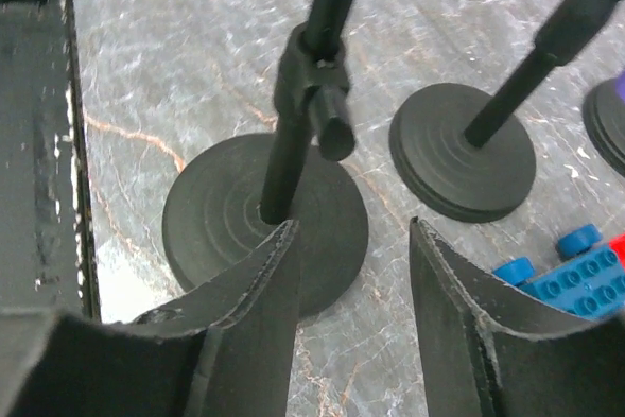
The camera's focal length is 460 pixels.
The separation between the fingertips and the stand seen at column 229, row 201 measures 121 mm.
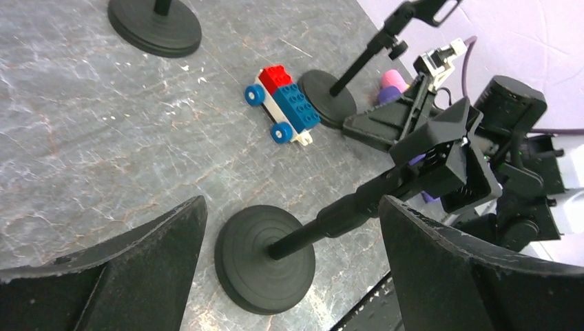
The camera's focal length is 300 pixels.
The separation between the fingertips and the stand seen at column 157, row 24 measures 328 mm.
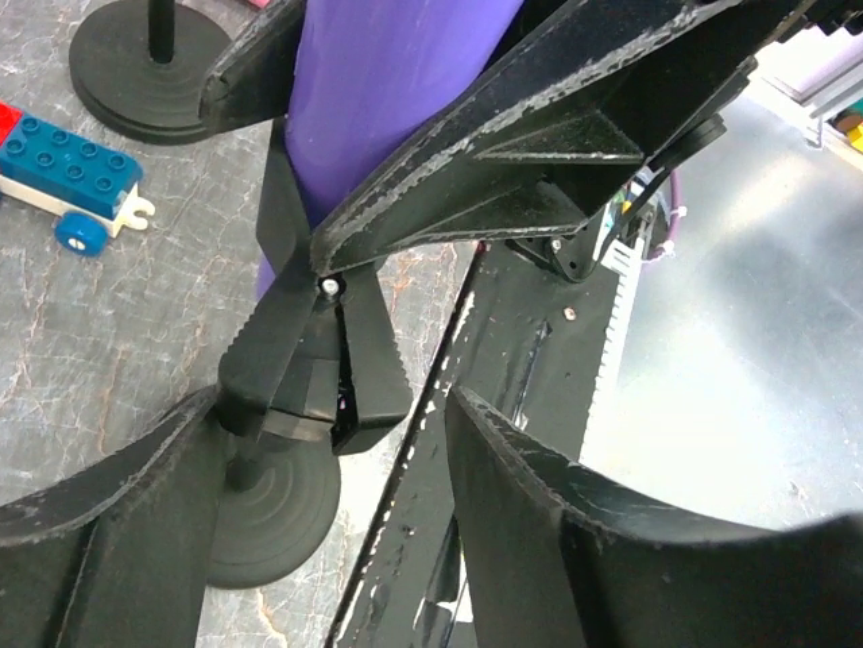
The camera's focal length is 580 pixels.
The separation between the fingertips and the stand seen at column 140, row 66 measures 327 mm.
